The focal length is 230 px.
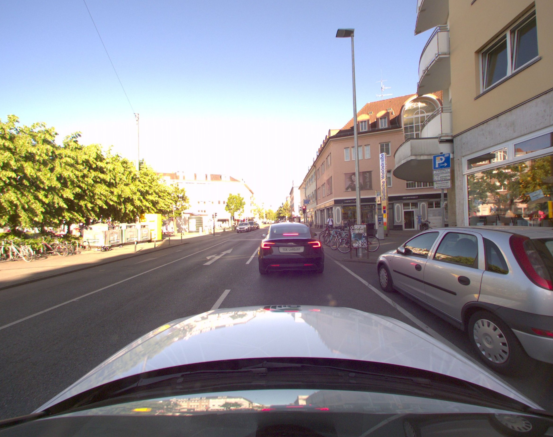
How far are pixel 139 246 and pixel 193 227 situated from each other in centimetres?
2077

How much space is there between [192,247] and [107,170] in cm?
770

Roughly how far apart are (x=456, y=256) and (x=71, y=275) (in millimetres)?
10530

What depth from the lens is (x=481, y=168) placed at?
24.1 ft

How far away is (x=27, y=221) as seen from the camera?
11.0 metres

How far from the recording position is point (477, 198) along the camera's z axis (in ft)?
26.4

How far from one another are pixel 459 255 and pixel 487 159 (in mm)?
7863

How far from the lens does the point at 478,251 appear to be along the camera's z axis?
99.0 inches

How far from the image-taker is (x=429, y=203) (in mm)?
23837

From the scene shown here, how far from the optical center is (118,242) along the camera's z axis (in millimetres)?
15395

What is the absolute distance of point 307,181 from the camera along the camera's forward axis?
5260 centimetres

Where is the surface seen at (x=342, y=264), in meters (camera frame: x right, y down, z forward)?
(2.21, 1.51, 7.56)

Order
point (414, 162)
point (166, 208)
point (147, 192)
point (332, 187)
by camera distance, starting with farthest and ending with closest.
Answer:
point (332, 187) → point (166, 208) → point (147, 192) → point (414, 162)

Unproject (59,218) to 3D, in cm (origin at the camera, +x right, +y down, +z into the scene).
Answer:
(-1234, 2, 1307)

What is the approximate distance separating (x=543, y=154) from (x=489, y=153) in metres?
2.99

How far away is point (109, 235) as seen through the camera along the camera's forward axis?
47.8 feet

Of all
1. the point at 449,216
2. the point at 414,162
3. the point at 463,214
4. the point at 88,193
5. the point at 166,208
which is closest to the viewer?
the point at 463,214

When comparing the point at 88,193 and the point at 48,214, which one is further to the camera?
the point at 88,193

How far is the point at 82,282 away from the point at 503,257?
8978 millimetres

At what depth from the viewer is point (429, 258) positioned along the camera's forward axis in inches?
128

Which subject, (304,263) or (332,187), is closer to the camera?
(304,263)

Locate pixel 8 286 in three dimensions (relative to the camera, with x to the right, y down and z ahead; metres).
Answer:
(-7.64, 1.91, 6.54)

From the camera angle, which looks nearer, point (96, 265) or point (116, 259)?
point (96, 265)
